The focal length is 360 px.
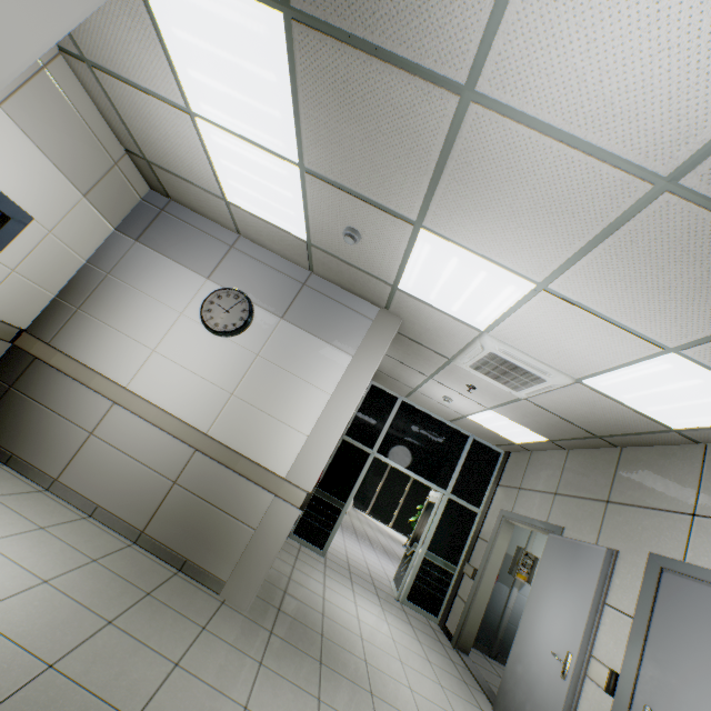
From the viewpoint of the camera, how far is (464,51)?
1.55 metres

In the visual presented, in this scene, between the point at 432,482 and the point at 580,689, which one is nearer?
the point at 580,689

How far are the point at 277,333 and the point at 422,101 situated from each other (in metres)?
2.72

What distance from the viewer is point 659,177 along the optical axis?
1.62 metres

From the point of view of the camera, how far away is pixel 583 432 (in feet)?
14.6

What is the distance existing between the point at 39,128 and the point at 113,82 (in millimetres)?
797

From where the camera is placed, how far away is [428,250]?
285cm

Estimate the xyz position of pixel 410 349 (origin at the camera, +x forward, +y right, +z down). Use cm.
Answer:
(484, 75, -8)

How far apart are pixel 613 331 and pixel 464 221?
1.39 metres

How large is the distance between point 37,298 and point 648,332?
559 centimetres

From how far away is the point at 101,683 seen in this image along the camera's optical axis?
6.00ft

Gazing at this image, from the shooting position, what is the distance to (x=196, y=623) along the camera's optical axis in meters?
2.69

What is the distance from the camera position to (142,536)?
11.0ft

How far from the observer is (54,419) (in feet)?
11.8

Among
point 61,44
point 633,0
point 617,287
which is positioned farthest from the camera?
point 61,44

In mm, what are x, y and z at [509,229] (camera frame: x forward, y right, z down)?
(2273, 984, -806)

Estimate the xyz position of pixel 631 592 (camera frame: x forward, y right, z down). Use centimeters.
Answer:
(328, 255, 219)

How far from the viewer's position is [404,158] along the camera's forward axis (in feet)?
7.18

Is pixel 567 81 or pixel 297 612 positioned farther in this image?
pixel 297 612

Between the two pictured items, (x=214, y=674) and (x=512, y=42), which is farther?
(x=214, y=674)

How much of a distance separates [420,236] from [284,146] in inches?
47.2

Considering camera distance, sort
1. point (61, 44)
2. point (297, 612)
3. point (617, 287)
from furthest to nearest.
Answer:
point (297, 612)
point (61, 44)
point (617, 287)

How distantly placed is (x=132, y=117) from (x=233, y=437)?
315 cm
